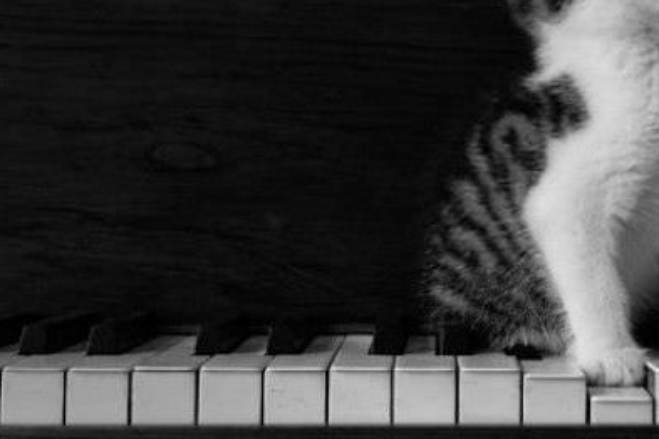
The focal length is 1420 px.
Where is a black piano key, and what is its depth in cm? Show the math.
Position in the image: (56, 334)
Edge pixels: (19, 346), (98, 319)
Size in pixels = sqrt((98 - 19)**2 + (346 - 319)**2) = 83 px
Real size ~ 3.1 cm
Depth = focal length * real size / size in pixels = 1420 * 3.1 / 83 = 53.0 cm
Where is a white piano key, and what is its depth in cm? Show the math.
Position in the image: (106, 384)
Edge pixels: (64, 421), (183, 337)
Size in pixels = sqrt((183 - 64)**2 + (421 - 337)**2) = 146 px
Real size ~ 5.1 cm
Depth = focal length * real size / size in pixels = 1420 * 5.1 / 146 = 49.6 cm
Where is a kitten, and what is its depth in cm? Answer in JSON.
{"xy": [599, 148], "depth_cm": 54.5}
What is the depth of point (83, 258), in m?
0.612
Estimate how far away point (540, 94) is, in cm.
56.9
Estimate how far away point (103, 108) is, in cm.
61.6
